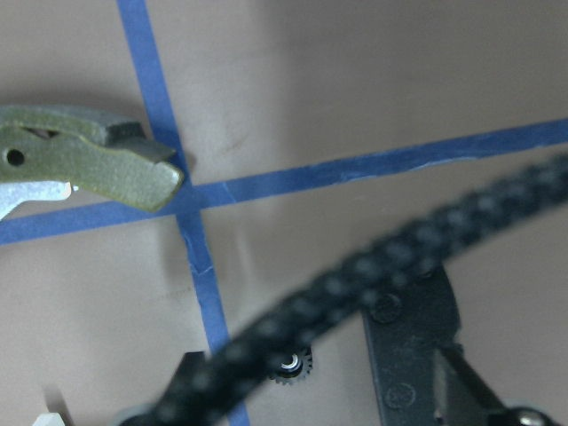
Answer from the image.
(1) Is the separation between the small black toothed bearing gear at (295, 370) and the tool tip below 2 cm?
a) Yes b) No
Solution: b
